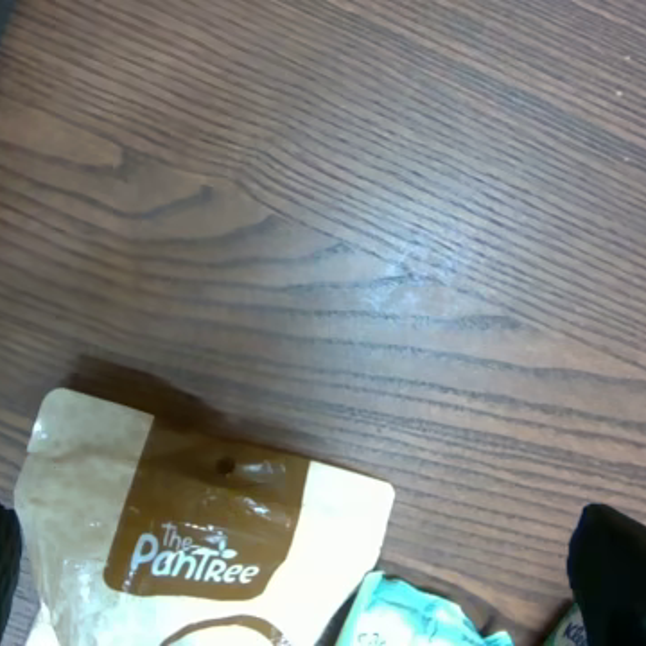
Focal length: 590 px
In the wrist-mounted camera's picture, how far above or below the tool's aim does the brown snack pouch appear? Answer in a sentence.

In the gripper's frame, the brown snack pouch's up/down displacement from the approach line is 0.103 meters down.

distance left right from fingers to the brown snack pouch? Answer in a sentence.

Seen from the wrist camera, the brown snack pouch is offset from the fingertips by 0.032 meters left.

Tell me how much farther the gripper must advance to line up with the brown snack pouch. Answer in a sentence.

Only counting the approach direction, the brown snack pouch is forward of the fingertip plane by 0.097 meters.

